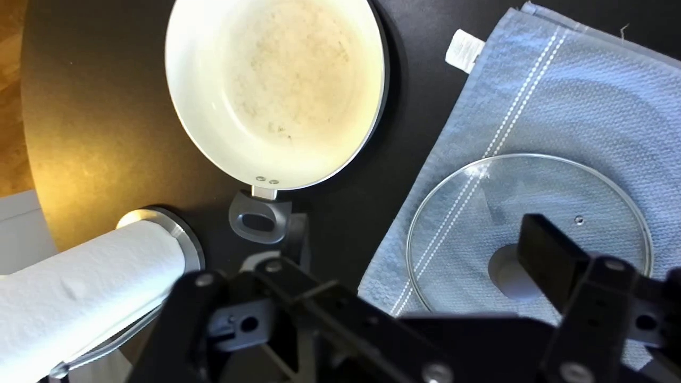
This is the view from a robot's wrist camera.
The spot at pixel 141,207 and the lid @ 458,234 sit about 49.8 cm from each other.
The Euclidean distance from the pan @ 297,90 to the spot at pixel 360,62 measures 9.1 cm.
The actual distance between the spot at pixel 390,147 and the spot at pixel 440,296 is close to 20.8 cm.
The spot at pixel 572,94 and the spot at pixel 410,226 sit about 23.0 cm from each other.
In this photo, of the spot at pixel 125,44 and the lid @ 458,234, the one closer to the camera is the lid @ 458,234.
